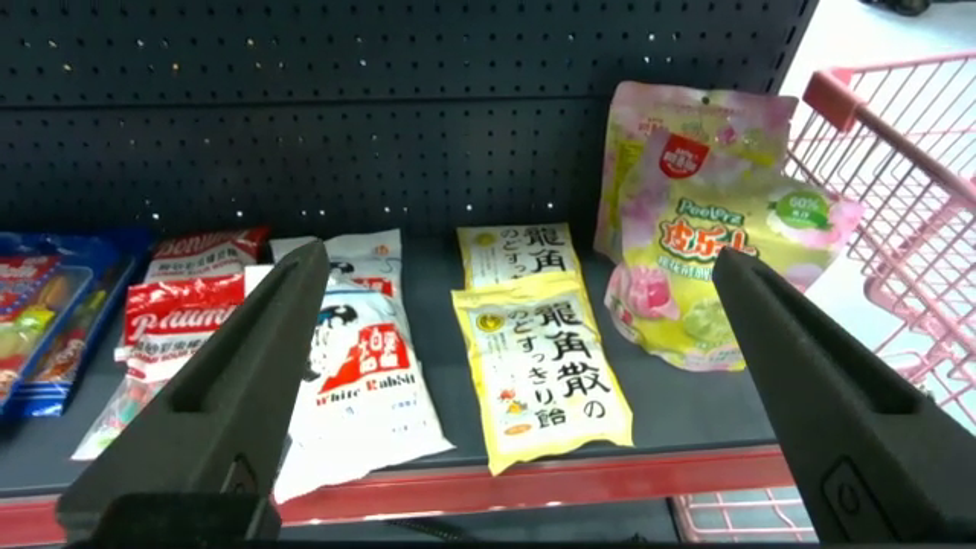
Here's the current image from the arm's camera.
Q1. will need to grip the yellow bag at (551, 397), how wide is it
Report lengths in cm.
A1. Roughly 10.2 centimetres.

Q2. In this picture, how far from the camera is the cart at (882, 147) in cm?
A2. It's roughly 35.0 centimetres from the lens.

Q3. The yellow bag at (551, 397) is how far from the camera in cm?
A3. The yellow bag at (551, 397) sits about 37.0 centimetres away.

